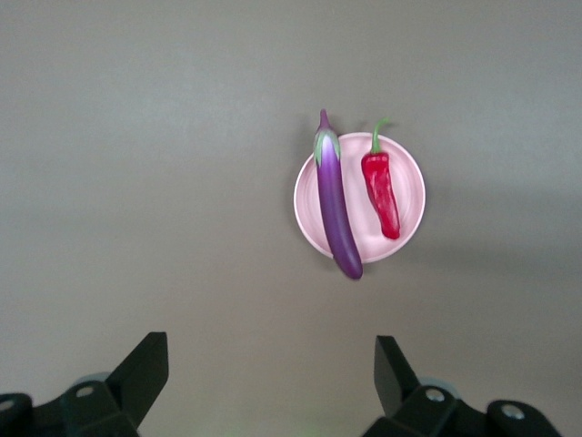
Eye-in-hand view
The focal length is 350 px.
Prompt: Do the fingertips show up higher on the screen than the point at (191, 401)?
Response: yes

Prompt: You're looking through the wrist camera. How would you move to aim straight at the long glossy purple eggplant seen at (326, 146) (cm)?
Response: right by 5.4 cm, up by 13.9 cm

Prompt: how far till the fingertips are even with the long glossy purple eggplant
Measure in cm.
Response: 33.6 cm

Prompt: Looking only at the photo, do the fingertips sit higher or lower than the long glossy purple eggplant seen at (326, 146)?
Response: lower

